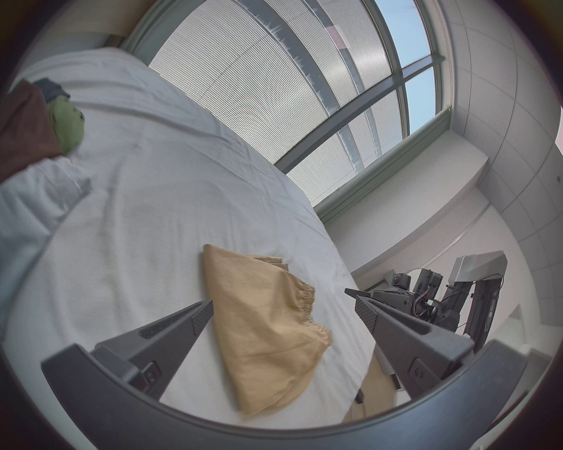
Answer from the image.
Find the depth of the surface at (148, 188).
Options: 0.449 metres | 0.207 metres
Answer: 0.207 metres
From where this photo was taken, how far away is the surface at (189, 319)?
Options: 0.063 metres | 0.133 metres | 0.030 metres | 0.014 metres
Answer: 0.063 metres
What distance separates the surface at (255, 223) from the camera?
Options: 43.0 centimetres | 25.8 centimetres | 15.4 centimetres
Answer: 43.0 centimetres
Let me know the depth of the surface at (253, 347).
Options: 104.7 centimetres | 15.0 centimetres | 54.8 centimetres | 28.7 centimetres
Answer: 15.0 centimetres
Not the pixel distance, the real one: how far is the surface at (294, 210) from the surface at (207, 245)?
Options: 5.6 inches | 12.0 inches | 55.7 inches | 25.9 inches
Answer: 25.9 inches
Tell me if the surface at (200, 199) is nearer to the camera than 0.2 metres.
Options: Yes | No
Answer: No
